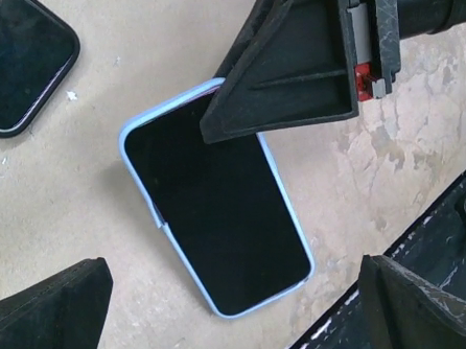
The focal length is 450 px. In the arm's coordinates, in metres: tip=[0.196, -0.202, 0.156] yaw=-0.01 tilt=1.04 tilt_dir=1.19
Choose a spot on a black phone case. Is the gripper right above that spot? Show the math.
Black phone case: pixel (7, 134)
Where the gripper would land: (118, 252)
Error right in the image ≈ -0.064 m
Error up in the image ≈ 0.063 m
Image right, in the arm's axes = (cos(yaw), sin(yaw)) = (cos(-0.01), sin(-0.01)) = (1.000, -0.010)
Image up, in the arm's axes = (-sin(yaw), cos(yaw)) = (0.010, 1.000)
Move = error right × image right + error up × image up = -0.064 × (1.000, -0.010) + 0.063 × (0.010, 1.000) = (-0.063, 0.064) m
New position = tip + move = (0.196, -0.202) + (-0.063, 0.064) = (0.133, -0.138) m
Distance to move = √((-0.063)² + 0.064²) = 0.090 m
Lined up (within 0.02 m)? 0.090 ≥ 0.02, so no
